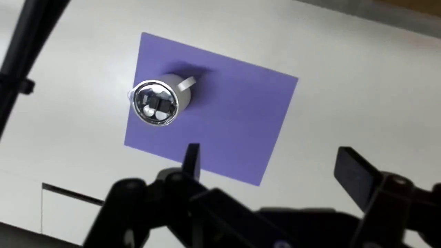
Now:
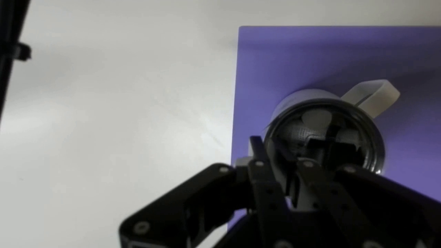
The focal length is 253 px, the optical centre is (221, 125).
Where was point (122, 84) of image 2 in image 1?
[67, 46]
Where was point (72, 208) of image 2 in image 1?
[21, 119]
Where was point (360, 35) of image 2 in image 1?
[199, 52]
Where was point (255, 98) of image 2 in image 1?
[145, 72]
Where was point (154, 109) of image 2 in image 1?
[86, 65]
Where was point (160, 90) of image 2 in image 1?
[91, 55]
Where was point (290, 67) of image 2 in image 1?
[165, 60]
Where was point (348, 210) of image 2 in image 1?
on the gripper
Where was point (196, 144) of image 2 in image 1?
[110, 91]
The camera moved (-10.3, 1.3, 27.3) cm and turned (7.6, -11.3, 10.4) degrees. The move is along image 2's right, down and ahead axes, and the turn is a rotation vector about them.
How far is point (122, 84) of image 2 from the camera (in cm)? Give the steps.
In image 1: (67, 46)
Lens distortion: small
Without the rotation = (67, 46) rotated by (-7.6, 11.3, -10.4) degrees = (124, 108)
Parallax in y = 108 − 84 = 24 px
Pixels from centre = 108 − 125 = -17 px
Depth = (focal length × move down − pixels from centre × move ahead) ÷ parallax = (253 × 1.3 − (-17) × 27.3) ÷ 24 = (328.9 − (-464.1)) ÷ 24 = 793 ÷ 24 = 33.0 cm
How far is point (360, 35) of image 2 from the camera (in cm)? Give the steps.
In image 1: (199, 52)
Lens distortion: small
Without the rotation = (199, 52) rotated by (-7.6, 11.3, -10.4) degrees = (239, 88)
Parallax in x = 239 − 360 = -121 px
Pixels from centre = 239 − 221 = 18 px
Depth = (focal length × move right − pixels from centre × move ahead) ÷ parallax = (253 × (-10.3) − 18 × 27.3) ÷ (-121) = (-2605.9 − 491.4) ÷ (-121) = -3097.3 ÷ (-121) = 25.6 cm
